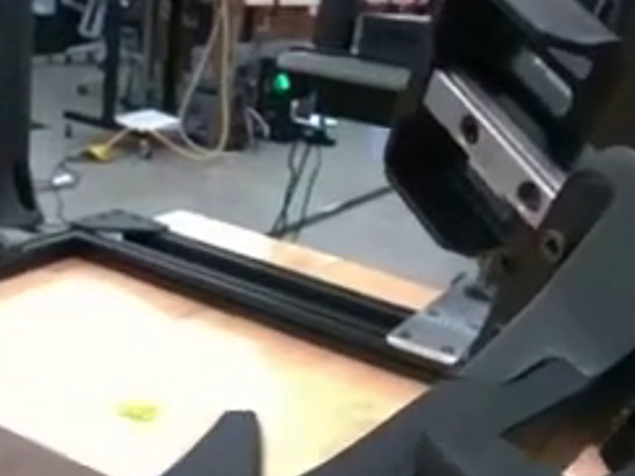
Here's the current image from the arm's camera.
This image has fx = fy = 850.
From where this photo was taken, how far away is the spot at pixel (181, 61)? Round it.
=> 4.2 m
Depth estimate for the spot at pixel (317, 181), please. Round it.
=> 4.0 m
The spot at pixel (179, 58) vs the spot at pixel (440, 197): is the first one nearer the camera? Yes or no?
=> no
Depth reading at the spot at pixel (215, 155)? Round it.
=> 4.4 m
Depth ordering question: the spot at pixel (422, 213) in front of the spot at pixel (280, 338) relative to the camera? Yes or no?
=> yes
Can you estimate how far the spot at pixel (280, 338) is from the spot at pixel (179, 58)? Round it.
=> 3.8 m
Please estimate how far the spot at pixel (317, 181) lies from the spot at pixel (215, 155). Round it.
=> 0.7 m
